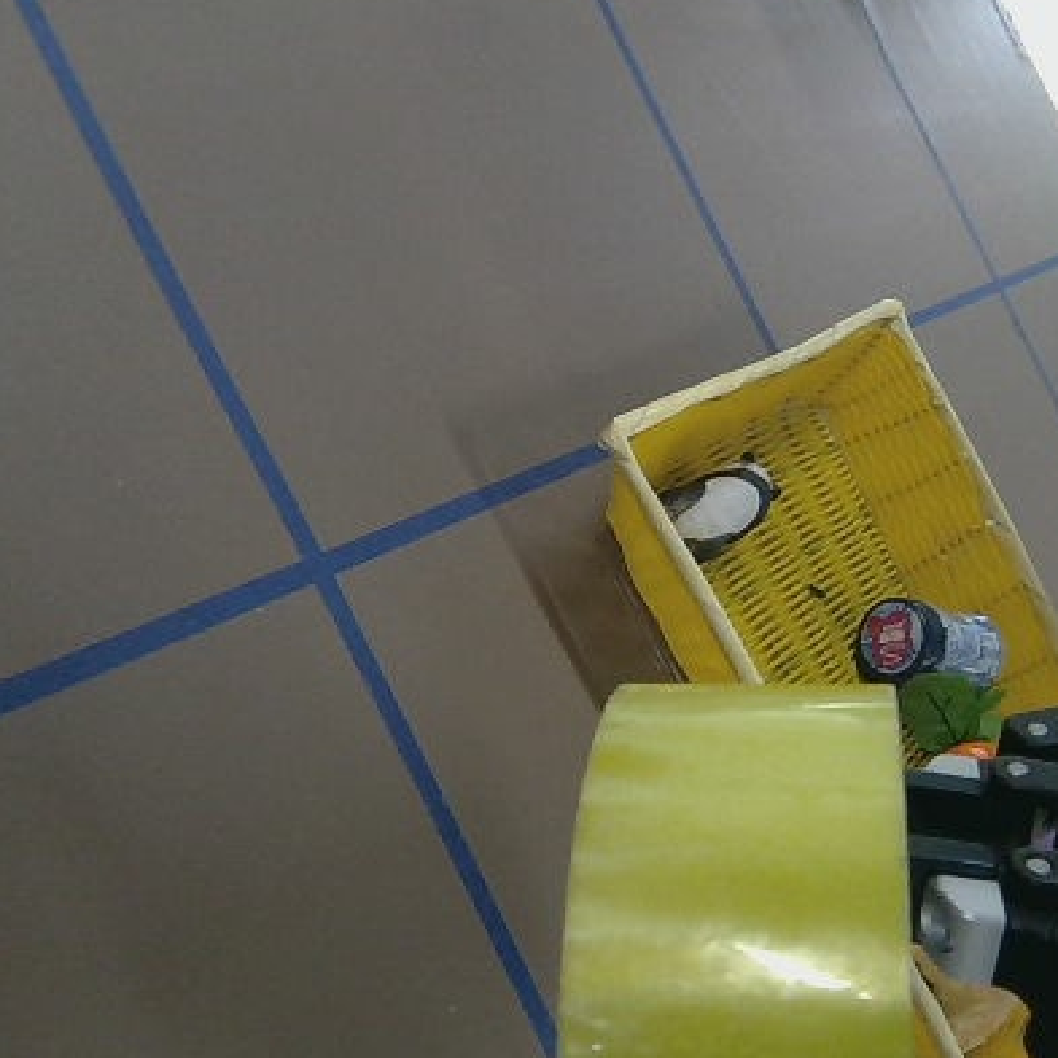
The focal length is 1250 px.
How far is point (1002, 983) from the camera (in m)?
0.246
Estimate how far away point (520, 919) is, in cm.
49.6
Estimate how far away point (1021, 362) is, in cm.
105.8
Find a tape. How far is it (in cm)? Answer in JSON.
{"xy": [736, 986], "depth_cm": 18.5}
